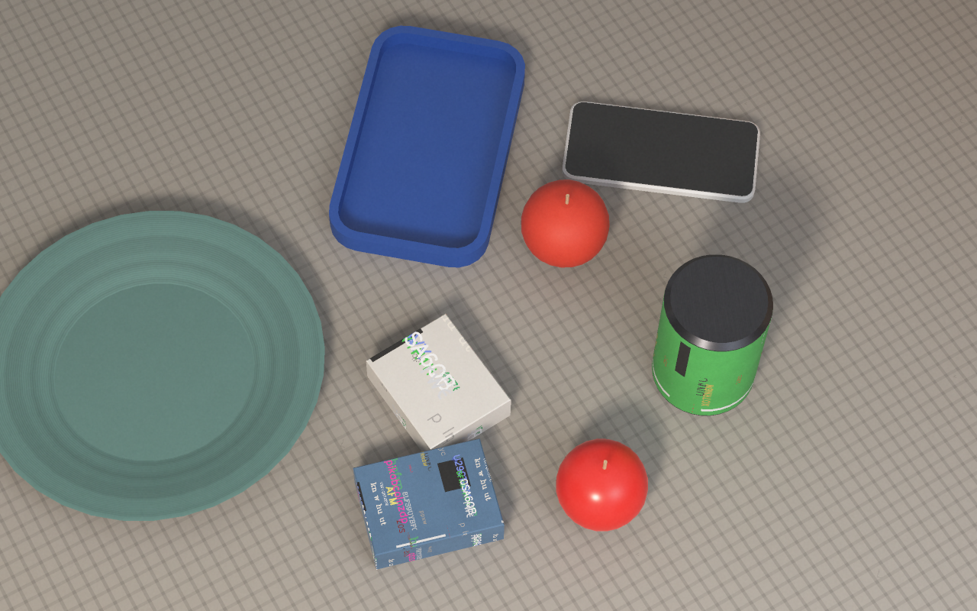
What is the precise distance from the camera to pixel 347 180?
1587mm

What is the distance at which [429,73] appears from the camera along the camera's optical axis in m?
1.639

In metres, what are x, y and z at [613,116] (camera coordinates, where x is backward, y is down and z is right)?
(-1.616, -0.144, 0.095)

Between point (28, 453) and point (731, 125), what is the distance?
0.576 m

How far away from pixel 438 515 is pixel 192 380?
21.0 cm

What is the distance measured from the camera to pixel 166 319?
153.5cm

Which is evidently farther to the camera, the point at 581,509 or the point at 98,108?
the point at 98,108

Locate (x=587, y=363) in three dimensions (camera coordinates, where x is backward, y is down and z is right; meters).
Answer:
(-1.526, 0.042, 0.071)

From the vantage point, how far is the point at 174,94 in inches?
64.21

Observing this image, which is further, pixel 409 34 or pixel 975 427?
pixel 409 34

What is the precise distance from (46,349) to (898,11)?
710 millimetres

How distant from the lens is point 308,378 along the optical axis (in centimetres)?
149.8

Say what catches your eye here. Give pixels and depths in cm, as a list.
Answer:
- box (428, 503): 144.5 cm
- plate (155, 365): 151.7 cm

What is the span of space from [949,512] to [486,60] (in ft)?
1.622

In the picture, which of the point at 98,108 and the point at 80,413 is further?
the point at 98,108

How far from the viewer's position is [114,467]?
147.6cm

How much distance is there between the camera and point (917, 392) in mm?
1518

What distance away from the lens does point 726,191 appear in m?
1.586
